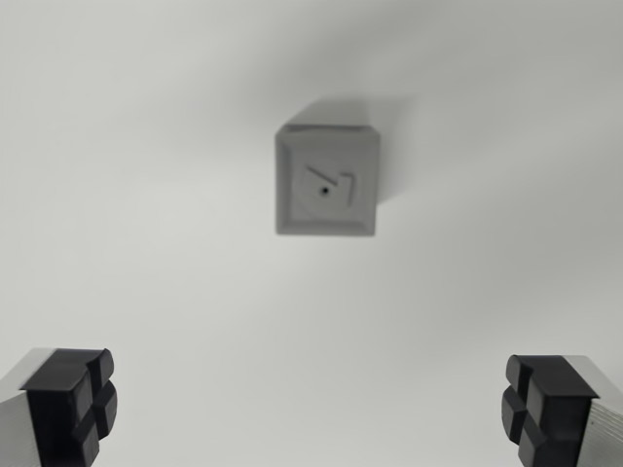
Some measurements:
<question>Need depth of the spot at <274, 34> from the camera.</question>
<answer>28.5 centimetres</answer>
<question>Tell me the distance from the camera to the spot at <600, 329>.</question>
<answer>33.6 centimetres</answer>
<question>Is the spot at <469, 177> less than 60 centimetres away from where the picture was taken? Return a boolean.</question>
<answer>true</answer>
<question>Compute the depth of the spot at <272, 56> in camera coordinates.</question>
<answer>28.9 centimetres</answer>
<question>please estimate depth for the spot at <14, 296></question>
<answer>33.9 centimetres</answer>
